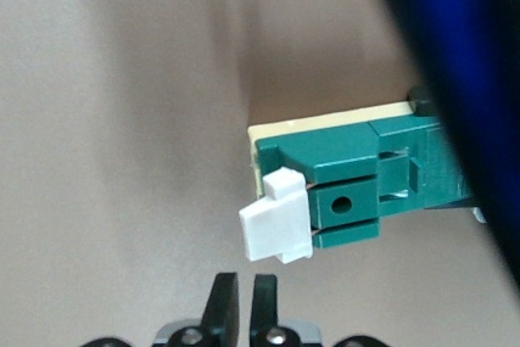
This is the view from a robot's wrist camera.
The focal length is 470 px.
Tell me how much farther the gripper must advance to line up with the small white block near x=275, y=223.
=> 2 cm
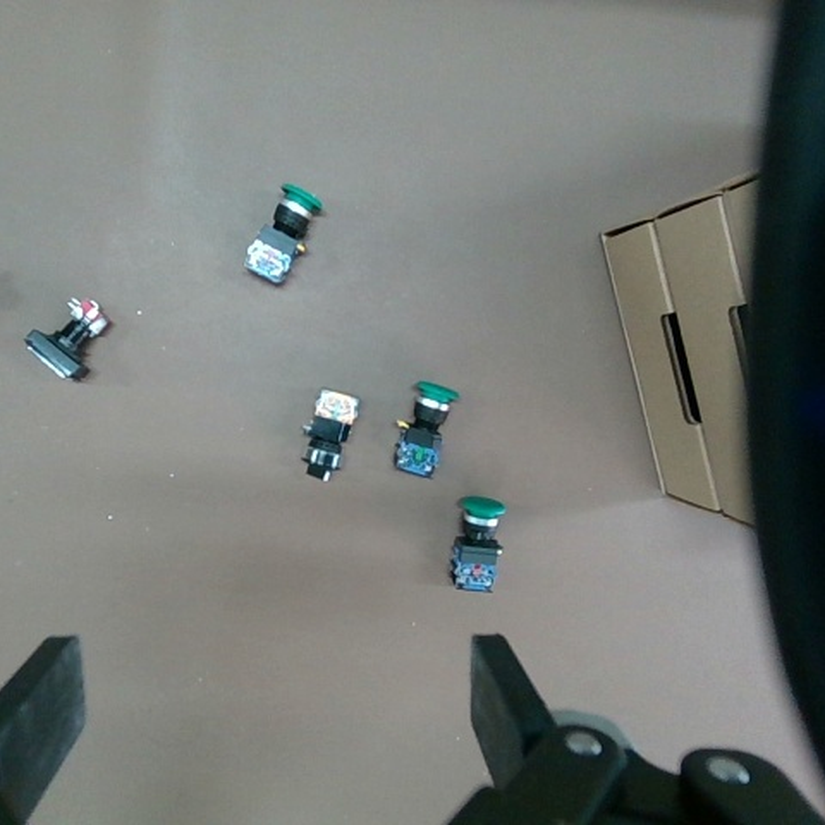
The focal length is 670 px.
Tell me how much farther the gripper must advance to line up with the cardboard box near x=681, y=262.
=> 33 cm
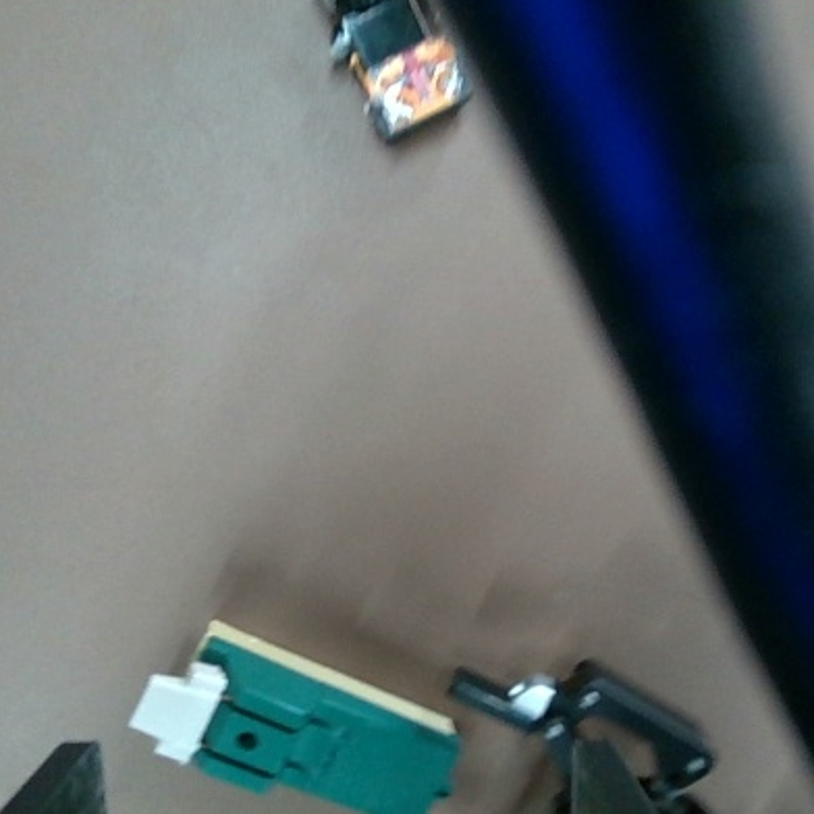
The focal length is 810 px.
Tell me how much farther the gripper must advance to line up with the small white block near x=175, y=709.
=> 14 cm
